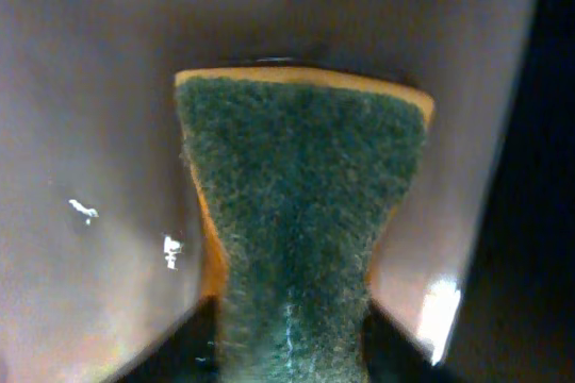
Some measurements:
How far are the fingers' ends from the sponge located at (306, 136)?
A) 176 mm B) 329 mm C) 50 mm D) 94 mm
C) 50 mm
